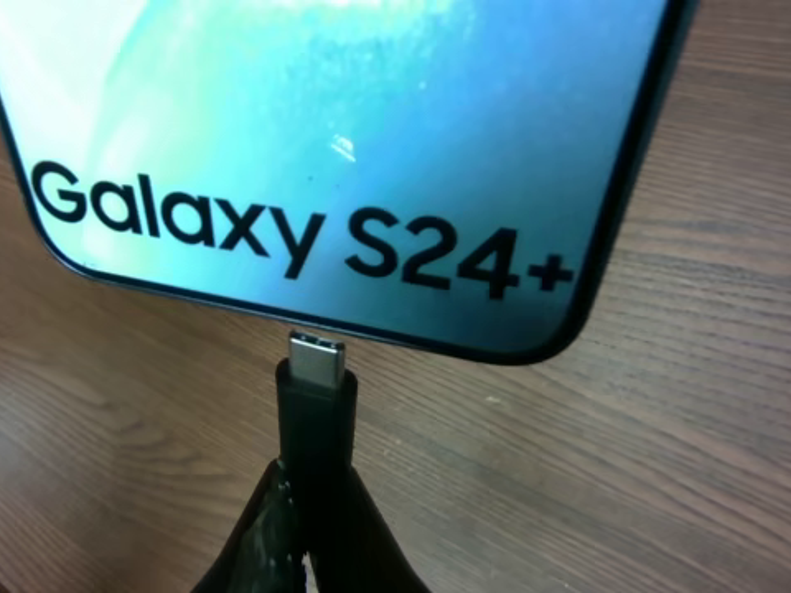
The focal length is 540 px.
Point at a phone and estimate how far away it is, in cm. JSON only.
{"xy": [343, 165], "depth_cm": 5.6}
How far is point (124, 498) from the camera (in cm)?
44.1
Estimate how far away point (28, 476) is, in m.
0.481
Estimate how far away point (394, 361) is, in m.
0.376
